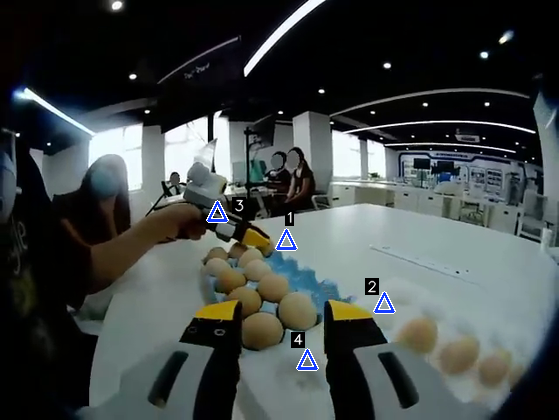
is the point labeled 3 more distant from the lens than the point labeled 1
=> nope
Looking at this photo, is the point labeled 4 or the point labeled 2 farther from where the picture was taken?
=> The farther one is the point labeled 2.
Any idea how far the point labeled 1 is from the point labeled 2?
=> Around 36.4 cm, point to point.
